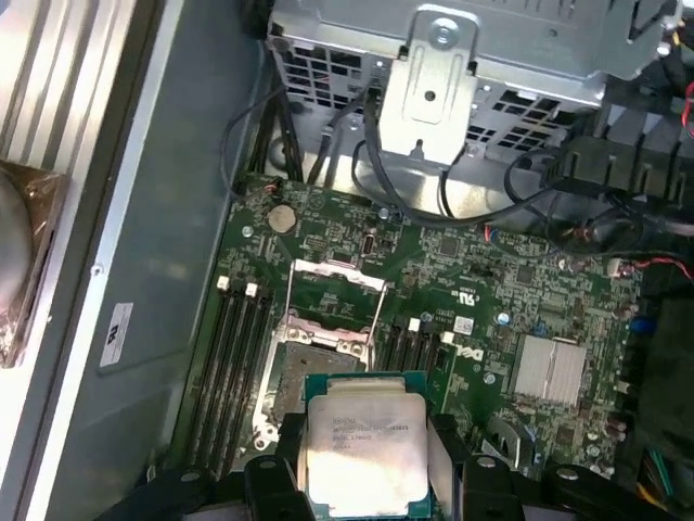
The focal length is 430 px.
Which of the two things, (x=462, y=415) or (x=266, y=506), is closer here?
(x=266, y=506)

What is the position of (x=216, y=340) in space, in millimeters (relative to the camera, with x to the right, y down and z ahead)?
(-92, 54, 308)

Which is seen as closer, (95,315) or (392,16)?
(95,315)

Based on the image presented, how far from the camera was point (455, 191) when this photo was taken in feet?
1.081

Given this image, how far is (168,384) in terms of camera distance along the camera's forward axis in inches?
11.27

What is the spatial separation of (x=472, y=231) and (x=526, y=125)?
3.14 inches

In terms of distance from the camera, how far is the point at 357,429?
0.506ft

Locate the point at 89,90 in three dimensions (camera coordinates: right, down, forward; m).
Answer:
(-0.208, -0.143, 0.348)

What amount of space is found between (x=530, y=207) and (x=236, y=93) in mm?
218

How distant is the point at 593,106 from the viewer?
24.1cm

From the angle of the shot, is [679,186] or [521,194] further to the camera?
[521,194]

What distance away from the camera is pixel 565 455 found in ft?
0.993

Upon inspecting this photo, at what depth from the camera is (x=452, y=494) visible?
0.365 feet

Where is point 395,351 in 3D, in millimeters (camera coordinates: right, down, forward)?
(36, 61, 305)

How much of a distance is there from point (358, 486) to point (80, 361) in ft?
0.377

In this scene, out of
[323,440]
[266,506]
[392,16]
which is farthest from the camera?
[392,16]

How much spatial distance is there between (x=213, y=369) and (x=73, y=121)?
234 mm

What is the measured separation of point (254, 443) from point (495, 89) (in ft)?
0.919

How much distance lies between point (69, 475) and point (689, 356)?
33.9cm

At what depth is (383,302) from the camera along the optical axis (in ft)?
1.020

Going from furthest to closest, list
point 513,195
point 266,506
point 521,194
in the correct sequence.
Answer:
point 521,194 → point 513,195 → point 266,506

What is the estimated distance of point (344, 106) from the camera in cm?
32.1

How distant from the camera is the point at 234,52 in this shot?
0.263m
